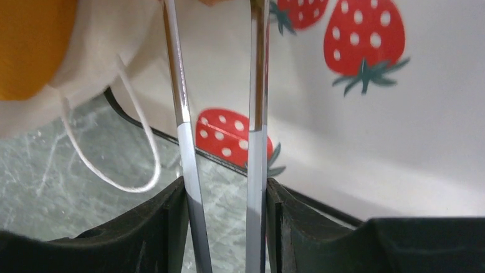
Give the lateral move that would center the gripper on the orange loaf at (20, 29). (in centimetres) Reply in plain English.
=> Estimate: 15.1 centimeters left.
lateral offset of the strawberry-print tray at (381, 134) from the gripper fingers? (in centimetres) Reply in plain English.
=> Should be 10.0 centimeters right.
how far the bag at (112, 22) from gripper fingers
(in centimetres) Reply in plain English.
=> The fingertips are 17.3 centimeters from the bag at (112, 22).
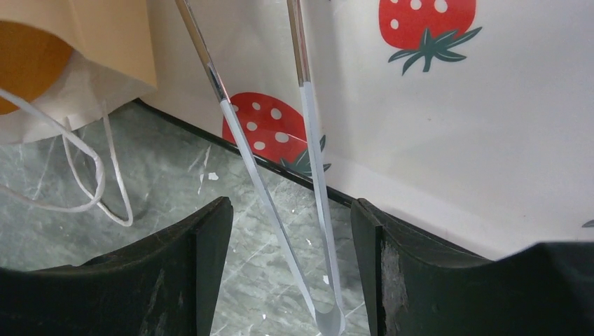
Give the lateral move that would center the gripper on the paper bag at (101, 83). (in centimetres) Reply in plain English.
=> Estimate: 15.0 centimeters left.
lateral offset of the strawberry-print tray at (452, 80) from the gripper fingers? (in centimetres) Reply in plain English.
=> Should be 8.4 centimeters right.
